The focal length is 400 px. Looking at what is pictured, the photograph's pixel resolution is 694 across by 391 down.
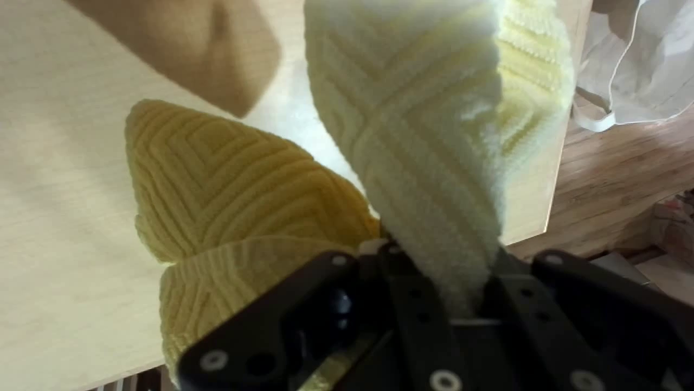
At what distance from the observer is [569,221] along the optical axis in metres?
2.338

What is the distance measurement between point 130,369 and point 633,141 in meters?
2.412

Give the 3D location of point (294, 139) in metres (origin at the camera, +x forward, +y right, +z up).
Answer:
(0.452, -0.062, 0.065)

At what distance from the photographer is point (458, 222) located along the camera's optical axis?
0.119 meters

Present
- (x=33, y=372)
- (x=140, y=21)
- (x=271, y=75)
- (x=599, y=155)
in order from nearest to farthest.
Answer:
(x=140, y=21), (x=271, y=75), (x=33, y=372), (x=599, y=155)

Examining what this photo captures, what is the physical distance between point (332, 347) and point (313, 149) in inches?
14.29

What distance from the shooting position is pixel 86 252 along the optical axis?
470mm

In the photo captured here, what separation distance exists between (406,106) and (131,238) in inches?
17.85

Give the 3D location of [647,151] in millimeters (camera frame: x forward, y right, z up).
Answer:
(2169, 1621, 243)

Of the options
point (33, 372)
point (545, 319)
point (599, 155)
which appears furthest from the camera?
point (599, 155)

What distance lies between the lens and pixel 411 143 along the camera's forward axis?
0.398 ft

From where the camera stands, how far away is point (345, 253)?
12.5 centimetres

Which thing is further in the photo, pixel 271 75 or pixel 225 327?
pixel 271 75

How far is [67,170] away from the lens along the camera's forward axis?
0.408 meters

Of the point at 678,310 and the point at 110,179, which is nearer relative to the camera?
the point at 678,310

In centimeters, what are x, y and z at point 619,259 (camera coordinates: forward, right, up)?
(272.0, 184.5, -43.3)

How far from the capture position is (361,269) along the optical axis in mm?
125

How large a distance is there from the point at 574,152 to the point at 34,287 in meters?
2.181

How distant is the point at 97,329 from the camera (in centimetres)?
54.6

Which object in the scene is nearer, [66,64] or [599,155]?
[66,64]

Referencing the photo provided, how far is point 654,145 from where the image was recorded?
2159mm

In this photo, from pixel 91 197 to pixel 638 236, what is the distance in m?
3.128

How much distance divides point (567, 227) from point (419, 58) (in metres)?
2.596
